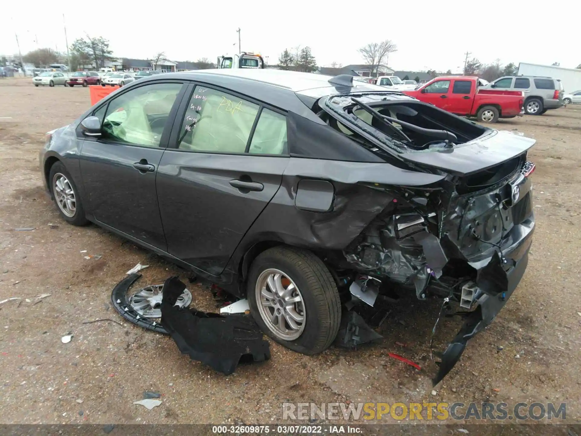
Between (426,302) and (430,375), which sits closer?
(430,375)

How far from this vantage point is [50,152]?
430 cm

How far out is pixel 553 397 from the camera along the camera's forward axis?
243 centimetres

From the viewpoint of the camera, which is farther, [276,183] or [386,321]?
[386,321]

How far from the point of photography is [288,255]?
2.53 m

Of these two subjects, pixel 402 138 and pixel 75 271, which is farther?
pixel 75 271

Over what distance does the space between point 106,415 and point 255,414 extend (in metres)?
0.82

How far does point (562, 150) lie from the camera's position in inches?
427

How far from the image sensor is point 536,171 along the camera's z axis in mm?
8078

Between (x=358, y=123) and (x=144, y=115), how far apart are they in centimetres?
202

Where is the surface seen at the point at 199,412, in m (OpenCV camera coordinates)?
(-0.51, 1.09, 2.24)

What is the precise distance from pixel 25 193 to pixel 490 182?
19.2 feet

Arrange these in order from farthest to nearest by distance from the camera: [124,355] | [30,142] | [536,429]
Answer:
1. [30,142]
2. [124,355]
3. [536,429]

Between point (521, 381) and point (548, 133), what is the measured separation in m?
14.6

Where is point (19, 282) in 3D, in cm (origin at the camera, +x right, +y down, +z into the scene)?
(-232, 55, 342)

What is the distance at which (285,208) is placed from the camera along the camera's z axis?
7.92 ft

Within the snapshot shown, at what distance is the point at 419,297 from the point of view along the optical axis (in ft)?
7.54

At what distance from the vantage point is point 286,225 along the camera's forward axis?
2430mm

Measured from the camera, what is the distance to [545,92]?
1972 centimetres

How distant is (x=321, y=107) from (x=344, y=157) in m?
0.44

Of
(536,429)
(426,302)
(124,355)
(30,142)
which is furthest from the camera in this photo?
(30,142)

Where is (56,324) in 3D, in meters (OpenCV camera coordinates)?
(-1.71, 0.77, 2.92)

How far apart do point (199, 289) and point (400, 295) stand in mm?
1676
